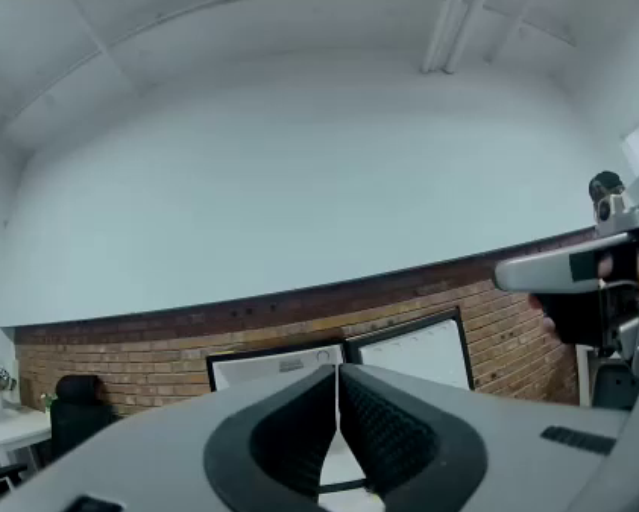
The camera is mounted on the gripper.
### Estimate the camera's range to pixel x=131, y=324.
Depth: 41.0 in.

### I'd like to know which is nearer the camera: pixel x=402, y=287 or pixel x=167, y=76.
That would be pixel x=402, y=287.

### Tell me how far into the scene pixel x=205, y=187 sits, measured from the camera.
About 41.3 in from the camera.

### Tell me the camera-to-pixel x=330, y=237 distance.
Looks like 38.1 in.

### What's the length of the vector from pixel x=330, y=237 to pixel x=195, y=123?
About 41.8 in, straight-line.

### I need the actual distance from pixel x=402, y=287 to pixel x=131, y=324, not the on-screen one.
Roughly 56.8 in in a straight line.

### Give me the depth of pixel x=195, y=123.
45.6 in.

